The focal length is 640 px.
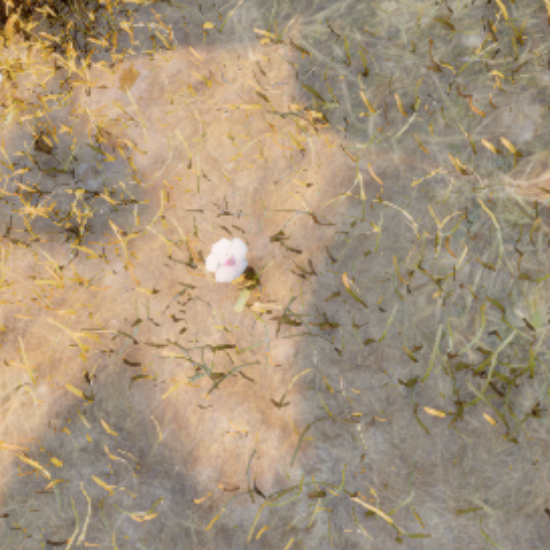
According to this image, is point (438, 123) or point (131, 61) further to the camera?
point (131, 61)

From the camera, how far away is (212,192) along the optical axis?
212 inches

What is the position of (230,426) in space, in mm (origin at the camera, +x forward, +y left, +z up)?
(4806, 301, -992)

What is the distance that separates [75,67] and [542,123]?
4238mm

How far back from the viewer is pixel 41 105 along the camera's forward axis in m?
6.17

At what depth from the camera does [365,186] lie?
4908mm

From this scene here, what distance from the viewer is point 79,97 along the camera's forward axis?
6.03 m

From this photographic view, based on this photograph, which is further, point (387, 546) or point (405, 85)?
point (405, 85)

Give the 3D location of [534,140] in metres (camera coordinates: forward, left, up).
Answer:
(4.51, -1.88, 0.98)

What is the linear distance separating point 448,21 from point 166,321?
3301 millimetres

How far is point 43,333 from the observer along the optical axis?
17.5 feet

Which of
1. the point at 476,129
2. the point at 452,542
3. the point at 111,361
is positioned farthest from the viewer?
the point at 111,361

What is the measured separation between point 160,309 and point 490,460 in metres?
2.58

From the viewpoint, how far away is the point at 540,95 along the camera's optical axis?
180 inches

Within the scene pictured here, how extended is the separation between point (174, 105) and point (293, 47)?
1238mm

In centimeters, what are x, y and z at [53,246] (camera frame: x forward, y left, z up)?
(561, 188, 28)

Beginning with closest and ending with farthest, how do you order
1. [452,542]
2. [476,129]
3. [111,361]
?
1. [452,542]
2. [476,129]
3. [111,361]

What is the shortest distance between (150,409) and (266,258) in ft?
4.49

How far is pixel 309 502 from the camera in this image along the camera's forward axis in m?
4.49

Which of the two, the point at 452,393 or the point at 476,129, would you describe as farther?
the point at 476,129

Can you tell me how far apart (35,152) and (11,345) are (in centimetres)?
182

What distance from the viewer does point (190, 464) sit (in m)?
4.80

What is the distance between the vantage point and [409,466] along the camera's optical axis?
14.2 ft
